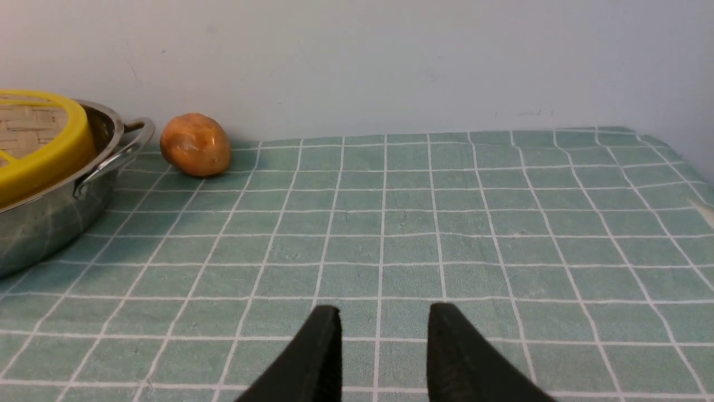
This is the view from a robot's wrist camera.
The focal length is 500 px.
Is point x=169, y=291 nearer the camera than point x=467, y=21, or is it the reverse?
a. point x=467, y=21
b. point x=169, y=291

b.

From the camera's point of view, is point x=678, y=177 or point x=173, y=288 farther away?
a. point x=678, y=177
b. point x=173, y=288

a.

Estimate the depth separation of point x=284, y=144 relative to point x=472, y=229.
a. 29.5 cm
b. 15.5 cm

b.

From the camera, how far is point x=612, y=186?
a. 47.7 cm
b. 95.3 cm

a.

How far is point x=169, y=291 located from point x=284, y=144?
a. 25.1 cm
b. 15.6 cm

a.

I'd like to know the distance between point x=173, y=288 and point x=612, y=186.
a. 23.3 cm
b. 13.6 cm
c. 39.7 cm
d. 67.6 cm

c.

